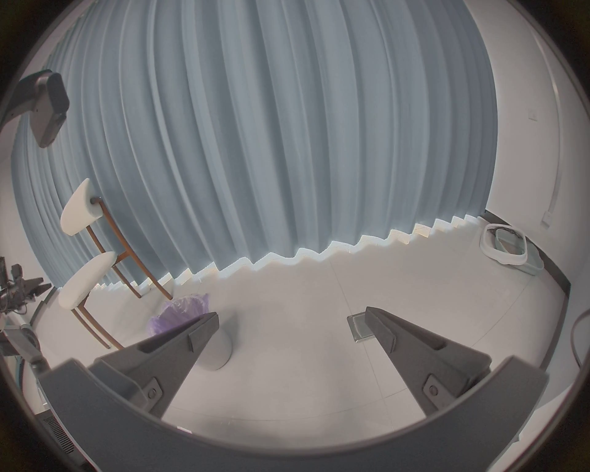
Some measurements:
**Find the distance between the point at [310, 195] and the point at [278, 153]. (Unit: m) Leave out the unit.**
0.241

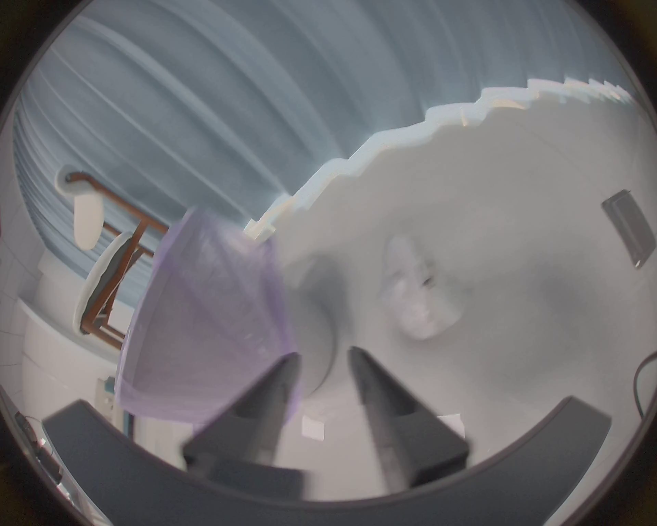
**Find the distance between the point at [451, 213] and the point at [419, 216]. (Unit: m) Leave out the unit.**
0.054

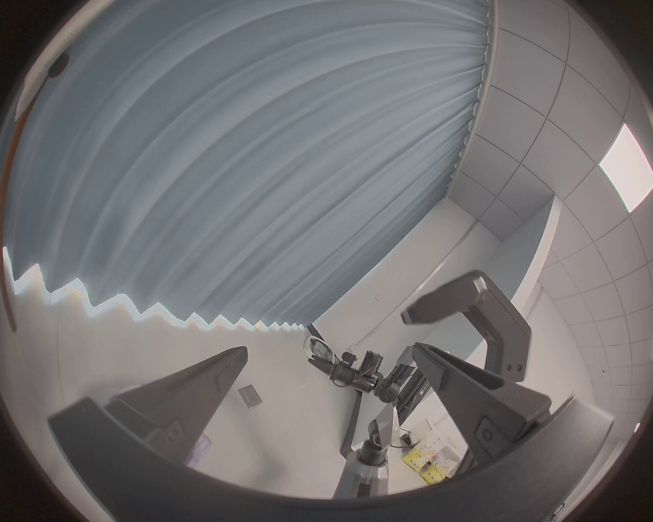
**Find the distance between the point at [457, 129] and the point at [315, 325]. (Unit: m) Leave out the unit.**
2.574

